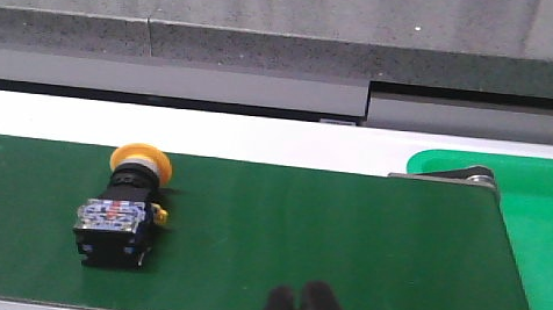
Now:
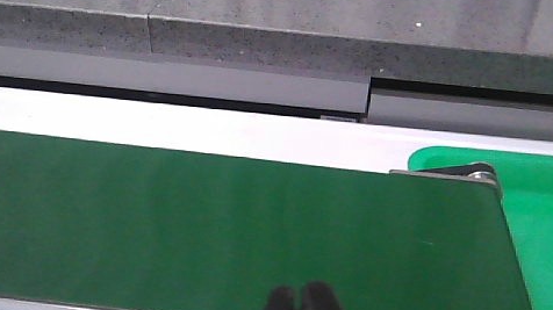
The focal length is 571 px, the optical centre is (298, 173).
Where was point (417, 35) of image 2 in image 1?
[416, 39]
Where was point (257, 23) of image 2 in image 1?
[257, 27]
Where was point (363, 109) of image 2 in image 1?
[362, 113]
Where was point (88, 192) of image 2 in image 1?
[89, 195]
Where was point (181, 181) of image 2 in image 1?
[181, 184]
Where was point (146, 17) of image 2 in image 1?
[147, 21]
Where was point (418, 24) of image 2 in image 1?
[417, 28]
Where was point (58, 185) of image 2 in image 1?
[59, 188]
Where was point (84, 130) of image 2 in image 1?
[84, 133]
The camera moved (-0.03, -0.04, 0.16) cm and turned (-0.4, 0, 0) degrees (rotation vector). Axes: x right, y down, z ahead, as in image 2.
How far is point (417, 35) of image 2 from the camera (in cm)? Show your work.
Match in image 1: (416, 39)
Lens distortion: small
With the camera's turn undone = (416, 39) rotated by (0.4, 0, 0) degrees = (416, 35)
Disparity in x = 416 - 417 = -1 px, too small to triangulate
Depth ≈ 55.8 cm
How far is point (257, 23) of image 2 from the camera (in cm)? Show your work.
Match in image 1: (257, 27)
Lens distortion: small
With the camera's turn undone = (257, 27) rotated by (0.4, 0, 0) degrees = (257, 23)
Disparity in x = 257 - 257 = 0 px, too small to triangulate
Depth ≈ 55.7 cm
